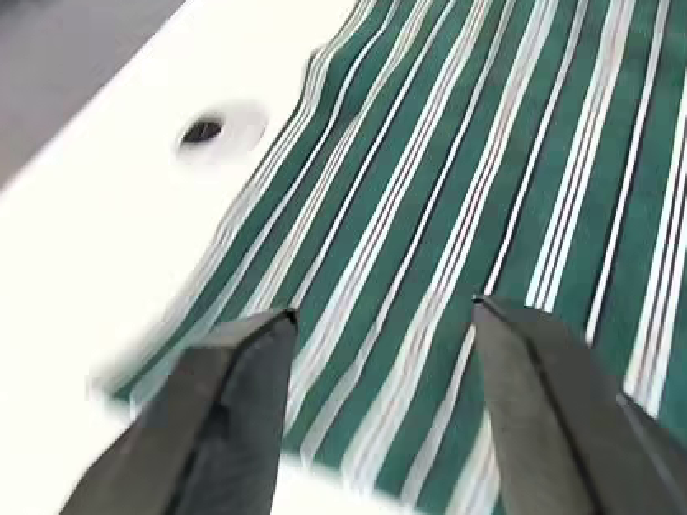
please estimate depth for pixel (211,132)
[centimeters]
Approx. 33.7 cm

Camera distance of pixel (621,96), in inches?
Approx. 9.7 in

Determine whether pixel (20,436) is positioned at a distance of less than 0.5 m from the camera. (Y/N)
Y

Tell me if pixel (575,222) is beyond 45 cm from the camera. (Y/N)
N

